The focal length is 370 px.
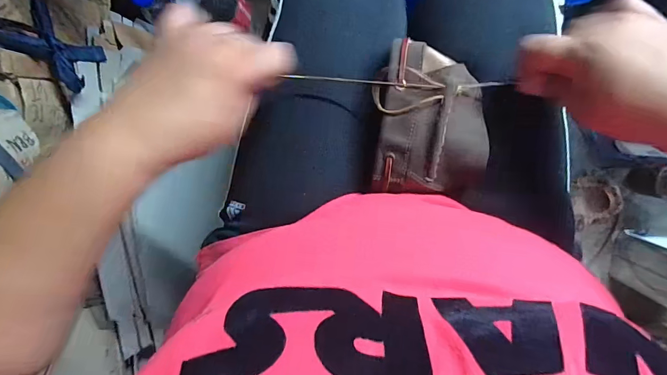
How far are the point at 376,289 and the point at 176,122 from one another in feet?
0.53

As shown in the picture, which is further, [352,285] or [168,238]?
[168,238]

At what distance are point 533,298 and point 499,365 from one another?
0.05m

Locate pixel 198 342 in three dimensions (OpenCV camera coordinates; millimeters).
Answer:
(-63, 72, 172)

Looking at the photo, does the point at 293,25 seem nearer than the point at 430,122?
No

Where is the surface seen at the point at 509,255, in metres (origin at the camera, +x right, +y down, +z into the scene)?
(0.112, 0.043, 0.234)

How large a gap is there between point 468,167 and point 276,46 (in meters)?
0.17

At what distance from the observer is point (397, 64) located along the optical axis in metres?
0.28

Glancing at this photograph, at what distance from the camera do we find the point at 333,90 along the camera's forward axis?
320 millimetres

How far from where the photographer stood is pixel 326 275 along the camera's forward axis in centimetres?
20.5

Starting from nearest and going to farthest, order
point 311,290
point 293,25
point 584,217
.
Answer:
point 311,290
point 293,25
point 584,217

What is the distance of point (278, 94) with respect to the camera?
311 mm

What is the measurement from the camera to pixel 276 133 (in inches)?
12.52

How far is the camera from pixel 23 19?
1.351ft

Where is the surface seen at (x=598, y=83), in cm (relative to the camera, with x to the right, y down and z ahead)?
(16.6, -6.6, 23.0)

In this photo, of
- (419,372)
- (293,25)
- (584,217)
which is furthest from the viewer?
(584,217)

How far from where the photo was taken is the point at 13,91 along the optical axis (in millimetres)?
414

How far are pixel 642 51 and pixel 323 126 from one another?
0.724 ft

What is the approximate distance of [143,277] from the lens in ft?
1.81

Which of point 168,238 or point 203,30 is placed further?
point 168,238

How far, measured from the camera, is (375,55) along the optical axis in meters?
0.31

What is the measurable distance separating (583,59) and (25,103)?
1.810 ft

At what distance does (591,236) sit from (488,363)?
2.466 feet
